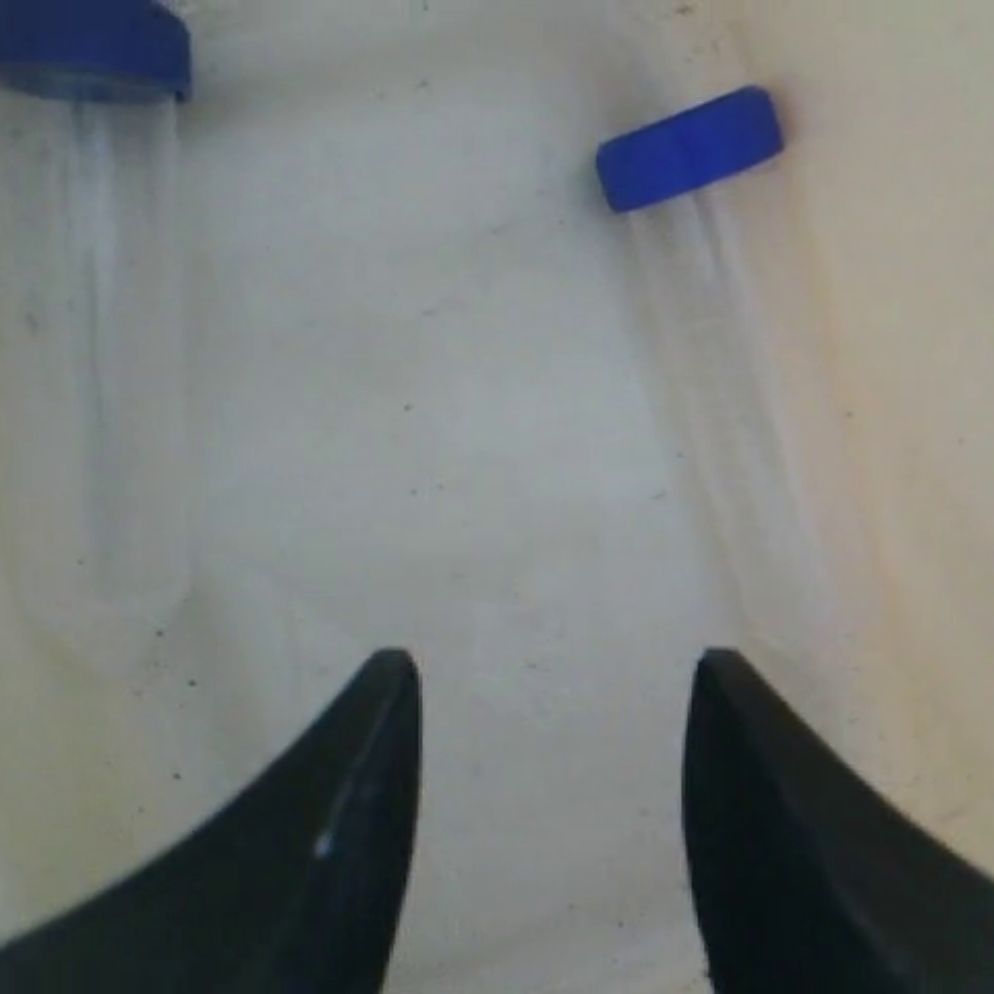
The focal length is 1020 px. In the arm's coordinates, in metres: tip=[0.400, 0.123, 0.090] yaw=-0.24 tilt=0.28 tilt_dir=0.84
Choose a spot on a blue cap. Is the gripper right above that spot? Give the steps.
Blue cap: at (61, 50)
Spot straight below the gripper: (496, 557)
Error right in the image ≈ -0.072 m
Error up in the image ≈ 0.087 m
Image right, in the arm's axes = (cos(yaw), sin(yaw)) = (cos(-0.24), sin(-0.24)) = (0.971, -0.238)
Image up, in the arm's axes = (-sin(yaw), cos(yaw)) = (0.238, 0.971)
Move = error right × image right + error up × image up = -0.072 × (0.971, -0.238) + 0.087 × (0.238, 0.971) = (-0.049, 0.102) m
New position = tip + move = (0.400, 0.123) + (-0.049, 0.102) = (0.351, 0.225) m
Distance to move = √((-0.049)² + 0.102²) = 0.113 m
Lined up (within 0.02 m)? 0.113 ≥ 0.02, so no
